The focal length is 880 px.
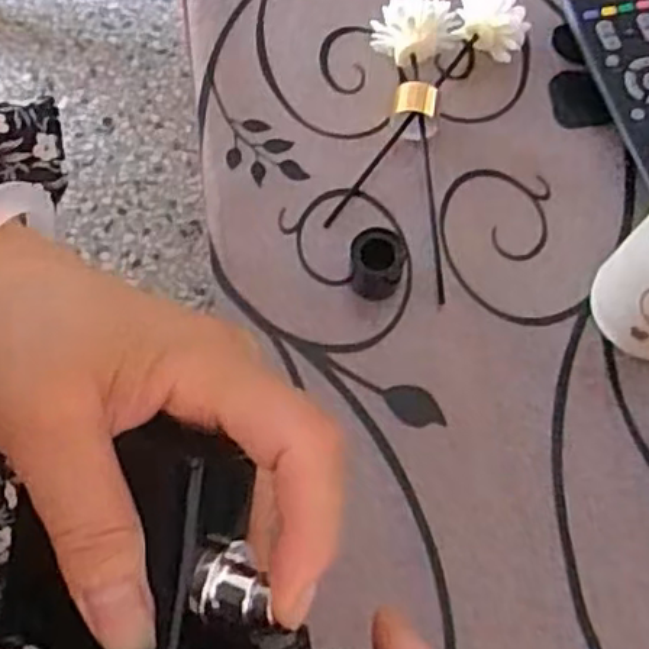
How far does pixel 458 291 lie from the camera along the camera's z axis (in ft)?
1.380

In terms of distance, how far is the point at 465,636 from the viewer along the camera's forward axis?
35.9 centimetres

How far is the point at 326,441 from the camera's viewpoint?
0.216m

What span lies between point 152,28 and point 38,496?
0.883m

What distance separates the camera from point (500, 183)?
17.53 inches

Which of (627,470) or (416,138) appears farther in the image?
(416,138)

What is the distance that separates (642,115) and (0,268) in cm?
33.1

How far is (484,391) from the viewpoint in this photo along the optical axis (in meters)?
0.400

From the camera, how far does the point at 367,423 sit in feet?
1.296

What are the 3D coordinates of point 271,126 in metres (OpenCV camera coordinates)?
(-0.028, -0.104, 0.454)

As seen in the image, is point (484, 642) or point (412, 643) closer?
point (412, 643)

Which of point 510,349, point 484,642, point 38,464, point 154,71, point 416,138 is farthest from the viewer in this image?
point 154,71

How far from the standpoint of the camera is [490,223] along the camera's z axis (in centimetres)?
43.5

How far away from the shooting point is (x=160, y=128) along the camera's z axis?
36.97 inches

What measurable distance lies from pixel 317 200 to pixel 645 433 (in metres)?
0.182

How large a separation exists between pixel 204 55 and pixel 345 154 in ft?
0.329

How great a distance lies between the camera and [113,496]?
0.217 m

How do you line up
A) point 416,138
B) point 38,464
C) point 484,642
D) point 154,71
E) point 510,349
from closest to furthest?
point 38,464, point 484,642, point 510,349, point 416,138, point 154,71

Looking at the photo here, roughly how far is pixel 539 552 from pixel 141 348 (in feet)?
0.720

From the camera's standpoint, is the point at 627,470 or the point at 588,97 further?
the point at 588,97

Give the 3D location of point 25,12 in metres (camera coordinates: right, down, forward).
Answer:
(-0.359, -0.374, 1.003)

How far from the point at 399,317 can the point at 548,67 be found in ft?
0.580

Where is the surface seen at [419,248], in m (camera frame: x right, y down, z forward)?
(0.046, -0.037, 0.427)
